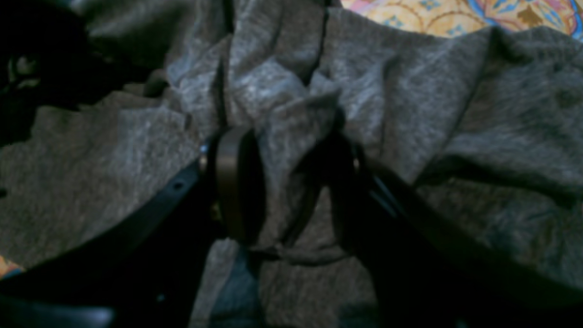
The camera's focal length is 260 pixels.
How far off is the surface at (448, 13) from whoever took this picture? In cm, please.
17.7 centimetres
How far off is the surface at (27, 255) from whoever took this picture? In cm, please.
12.8 centimetres
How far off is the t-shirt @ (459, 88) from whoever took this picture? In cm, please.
11.8 centimetres
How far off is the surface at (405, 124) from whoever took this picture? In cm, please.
11.8 centimetres
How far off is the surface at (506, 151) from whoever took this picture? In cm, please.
10.9 centimetres
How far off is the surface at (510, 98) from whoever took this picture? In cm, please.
12.0 centimetres
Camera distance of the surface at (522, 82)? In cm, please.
12.1 centimetres
